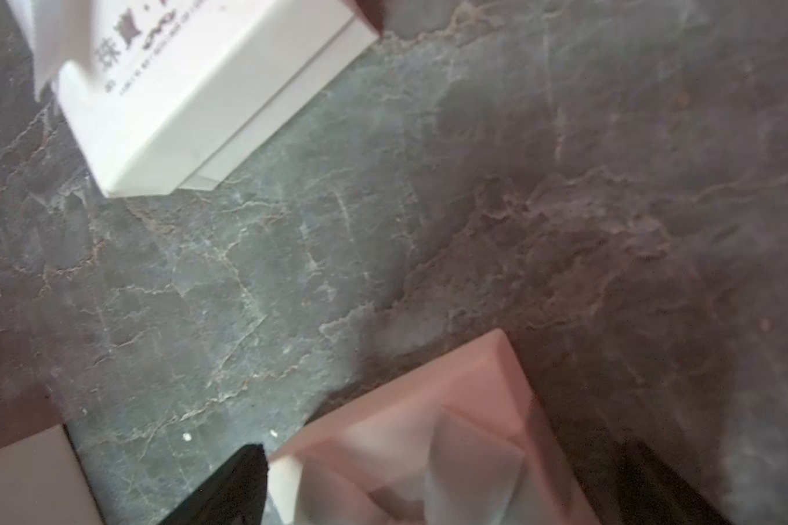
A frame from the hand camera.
<question>What's the spacing between the jaw tips and the bowed lid at (396, 436)? Tell me briefly.</question>
<answer>1.4 cm.</answer>
